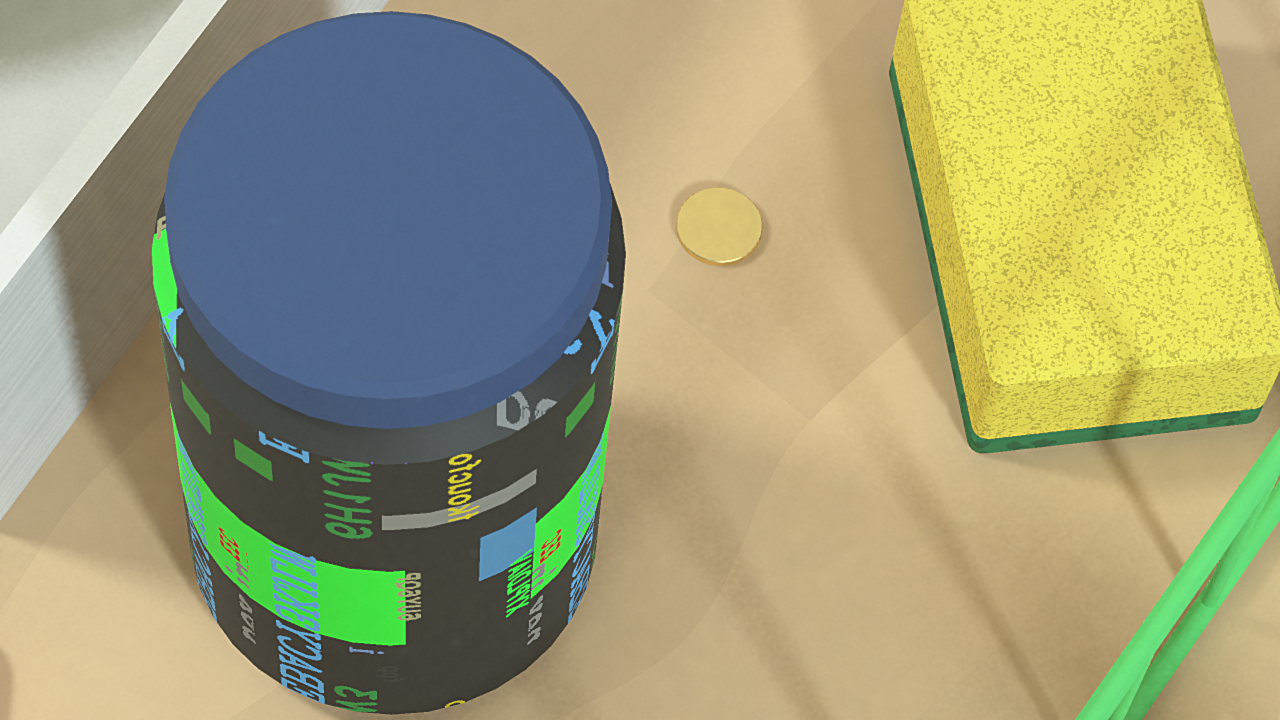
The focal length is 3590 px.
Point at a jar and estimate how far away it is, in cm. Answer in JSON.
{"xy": [390, 356], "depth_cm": 58.9}
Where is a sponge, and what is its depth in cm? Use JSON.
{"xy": [1085, 218], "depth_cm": 73.0}
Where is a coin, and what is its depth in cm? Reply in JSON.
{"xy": [719, 226], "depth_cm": 76.2}
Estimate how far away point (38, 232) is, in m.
0.669
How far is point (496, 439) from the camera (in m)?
0.605
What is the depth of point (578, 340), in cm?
61.1
